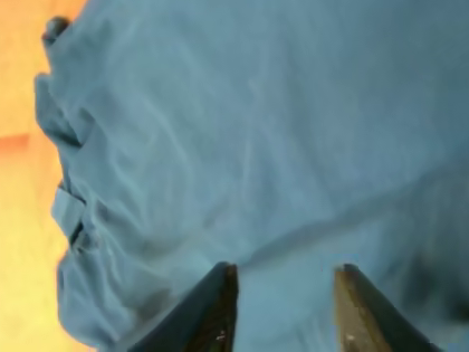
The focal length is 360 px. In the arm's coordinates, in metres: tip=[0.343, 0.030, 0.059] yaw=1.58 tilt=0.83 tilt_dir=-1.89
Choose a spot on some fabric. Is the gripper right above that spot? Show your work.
Fabric: pixel (278, 79)
Spot straight below the gripper: (411, 216)
Error right in the picture ≈ -0.077 m
Error up in the picture ≈ 0.053 m
Picture right, in the arm's axes = (cos(yaw), sin(yaw)) = (cos(1.58), sin(1.58)) = (-0.009, 1.000)
Picture up, in the arm's axes = (-sin(yaw), cos(yaw)) = (-1.000, -0.009)
Move = error right * picture right + error up * picture up = -0.077 * (-0.009, 1.000) + 0.053 * (-1.000, -0.009) = (-0.052, -0.077) m
Target = tip + move = (0.343, 0.030) + (-0.052, -0.077) = (0.291, -0.047) m
Distance to move = sqrt((-0.052)^2 + (-0.077)^2) = 0.093 m
Lined up (within 0.02 m)? 0.093 >= 0.02, so no
